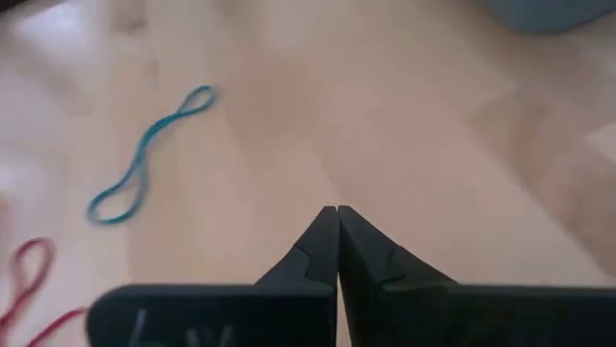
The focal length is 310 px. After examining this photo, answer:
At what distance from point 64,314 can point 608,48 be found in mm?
394

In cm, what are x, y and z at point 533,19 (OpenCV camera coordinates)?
(15.6, -10.6, 21.2)

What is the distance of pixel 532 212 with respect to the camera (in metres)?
0.166

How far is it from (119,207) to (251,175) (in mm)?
103

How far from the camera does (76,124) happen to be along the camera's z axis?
0.952 feet

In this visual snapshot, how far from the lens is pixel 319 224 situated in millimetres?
89

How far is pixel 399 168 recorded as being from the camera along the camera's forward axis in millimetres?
196

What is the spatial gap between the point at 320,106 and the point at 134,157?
0.510 ft

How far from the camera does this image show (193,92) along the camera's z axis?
0.908 ft

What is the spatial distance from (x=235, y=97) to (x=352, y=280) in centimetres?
21.3

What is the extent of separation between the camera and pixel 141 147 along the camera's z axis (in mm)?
255

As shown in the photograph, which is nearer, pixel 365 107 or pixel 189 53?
pixel 365 107

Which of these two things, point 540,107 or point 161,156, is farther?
point 161,156

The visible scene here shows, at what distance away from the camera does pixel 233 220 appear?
0.667ft

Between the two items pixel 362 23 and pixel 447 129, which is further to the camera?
pixel 362 23

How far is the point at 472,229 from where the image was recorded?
169 mm

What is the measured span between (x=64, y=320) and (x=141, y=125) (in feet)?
0.505

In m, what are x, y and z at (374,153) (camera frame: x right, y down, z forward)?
(0.045, -0.014, 0.206)

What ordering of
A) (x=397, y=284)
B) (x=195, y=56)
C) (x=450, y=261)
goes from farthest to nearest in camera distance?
1. (x=195, y=56)
2. (x=450, y=261)
3. (x=397, y=284)

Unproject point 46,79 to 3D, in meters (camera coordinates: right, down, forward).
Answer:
(-0.289, -0.105, 0.342)

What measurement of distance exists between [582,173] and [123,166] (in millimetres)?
311

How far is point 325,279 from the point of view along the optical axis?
0.060 metres

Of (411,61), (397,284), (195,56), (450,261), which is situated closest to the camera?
(397,284)
